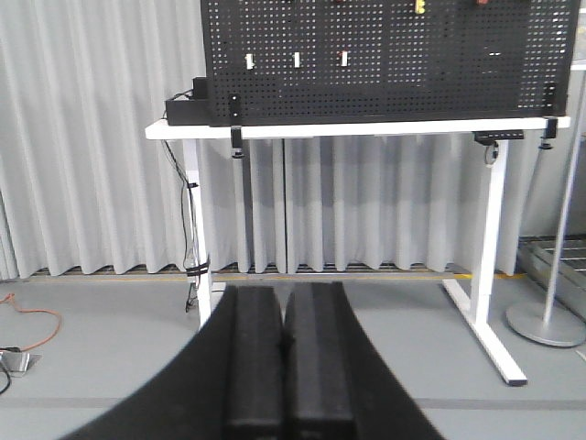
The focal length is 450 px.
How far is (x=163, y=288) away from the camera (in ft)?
6.852

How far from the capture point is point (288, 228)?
209.0cm

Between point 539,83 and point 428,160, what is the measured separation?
80.5cm

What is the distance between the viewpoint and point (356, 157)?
202.1 cm

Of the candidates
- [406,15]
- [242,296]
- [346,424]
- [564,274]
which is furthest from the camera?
[564,274]

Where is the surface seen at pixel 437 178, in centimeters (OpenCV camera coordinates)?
(69.5, -10.0, 203.1)

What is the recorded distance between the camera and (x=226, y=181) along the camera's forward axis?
6.825 ft

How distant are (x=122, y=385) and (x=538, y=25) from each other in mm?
1623

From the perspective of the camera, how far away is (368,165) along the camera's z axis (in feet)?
6.601

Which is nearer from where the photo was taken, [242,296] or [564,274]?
[242,296]

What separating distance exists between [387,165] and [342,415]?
2.027 meters

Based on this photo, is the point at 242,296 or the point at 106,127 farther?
the point at 106,127

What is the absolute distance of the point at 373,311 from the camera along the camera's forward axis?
6.200 feet

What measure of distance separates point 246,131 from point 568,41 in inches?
34.91

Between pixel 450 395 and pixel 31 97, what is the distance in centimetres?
201.0

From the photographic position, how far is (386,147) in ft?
6.587

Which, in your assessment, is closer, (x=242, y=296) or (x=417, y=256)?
(x=242, y=296)

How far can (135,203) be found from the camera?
2.125 meters

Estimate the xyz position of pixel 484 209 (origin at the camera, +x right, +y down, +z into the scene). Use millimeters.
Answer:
(713, 31, 1598)

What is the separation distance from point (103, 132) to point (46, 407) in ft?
3.732

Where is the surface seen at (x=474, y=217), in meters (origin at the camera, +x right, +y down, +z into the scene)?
(0.884, 0.078, 2.084)

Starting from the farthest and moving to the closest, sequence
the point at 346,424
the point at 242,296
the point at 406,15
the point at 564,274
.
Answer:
1. the point at 564,274
2. the point at 406,15
3. the point at 242,296
4. the point at 346,424

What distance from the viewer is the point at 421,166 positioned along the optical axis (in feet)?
6.662
